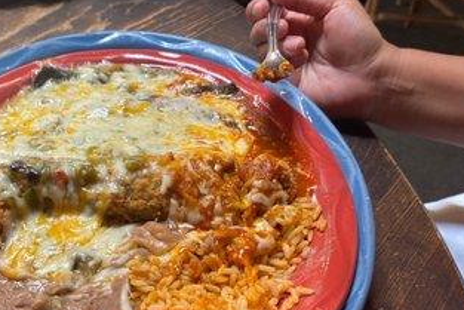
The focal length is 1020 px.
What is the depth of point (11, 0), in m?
0.977
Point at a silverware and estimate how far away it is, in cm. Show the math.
Location: (273, 54)
Edges: (273, 5), (273, 80)
Apparent size = 80 - 5 = 75 px
Physical size ≈ 5.8 cm
Distance from the camera = focal length × physical size / apparent size = 1020 × 5.8 / 75 = 78.9 cm
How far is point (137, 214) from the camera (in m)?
0.702
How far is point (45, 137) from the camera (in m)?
0.730
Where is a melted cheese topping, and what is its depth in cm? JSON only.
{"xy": [95, 141], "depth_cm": 72.4}
